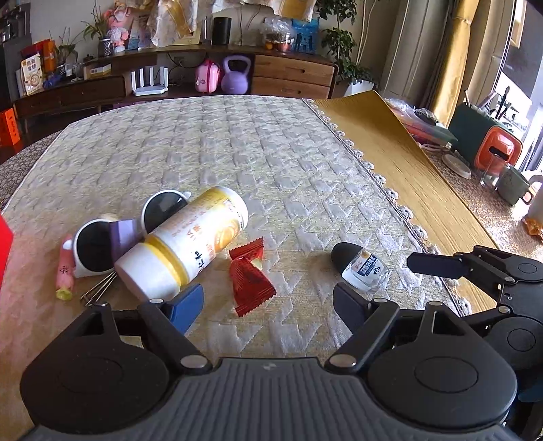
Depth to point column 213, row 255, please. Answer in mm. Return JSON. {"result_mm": 180}
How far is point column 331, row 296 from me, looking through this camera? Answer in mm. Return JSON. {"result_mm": 191}
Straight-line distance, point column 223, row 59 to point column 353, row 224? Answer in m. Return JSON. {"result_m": 1.535}
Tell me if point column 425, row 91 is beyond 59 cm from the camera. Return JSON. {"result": true}
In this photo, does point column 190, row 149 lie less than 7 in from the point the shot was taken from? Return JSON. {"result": false}
